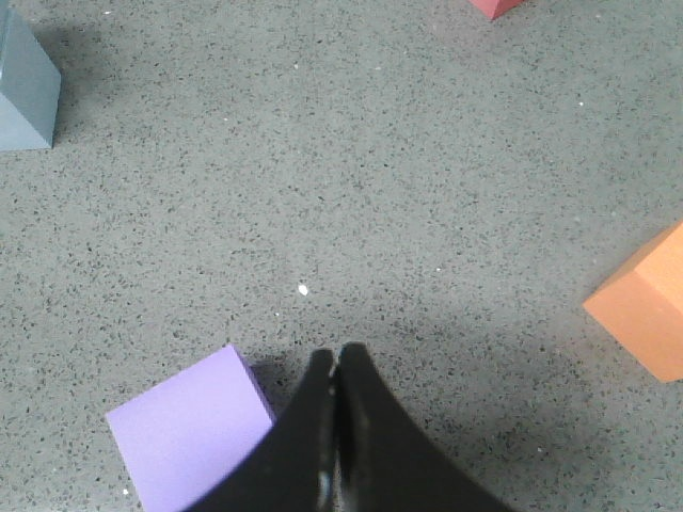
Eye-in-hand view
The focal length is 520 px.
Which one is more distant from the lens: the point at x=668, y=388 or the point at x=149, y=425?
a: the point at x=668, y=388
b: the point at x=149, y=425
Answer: a
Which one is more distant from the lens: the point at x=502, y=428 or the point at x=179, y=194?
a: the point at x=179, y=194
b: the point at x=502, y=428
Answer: a
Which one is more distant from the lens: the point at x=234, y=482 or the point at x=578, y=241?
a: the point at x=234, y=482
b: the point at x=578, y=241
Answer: b
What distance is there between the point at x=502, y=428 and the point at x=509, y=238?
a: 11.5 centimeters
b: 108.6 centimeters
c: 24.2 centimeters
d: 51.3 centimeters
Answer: a
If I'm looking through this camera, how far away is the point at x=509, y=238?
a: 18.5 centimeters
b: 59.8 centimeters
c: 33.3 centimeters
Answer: c
